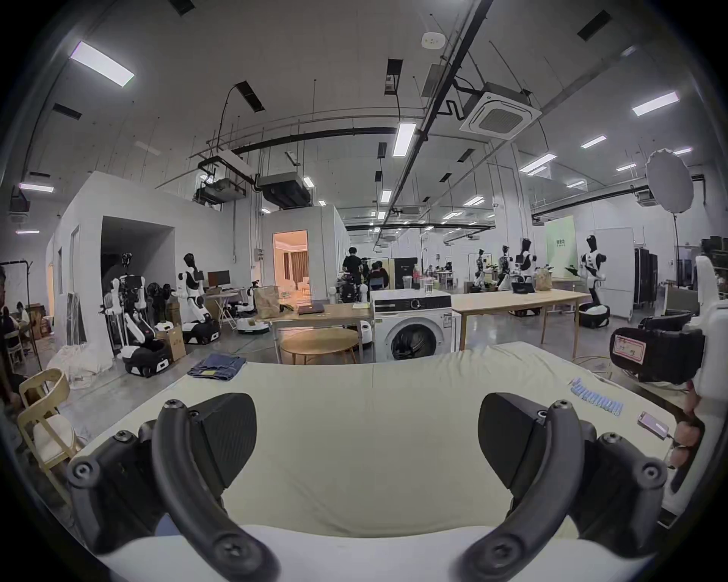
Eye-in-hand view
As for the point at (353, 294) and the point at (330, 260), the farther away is the point at (330, 260).
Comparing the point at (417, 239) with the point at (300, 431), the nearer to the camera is the point at (300, 431).
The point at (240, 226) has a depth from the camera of 544 centimetres.
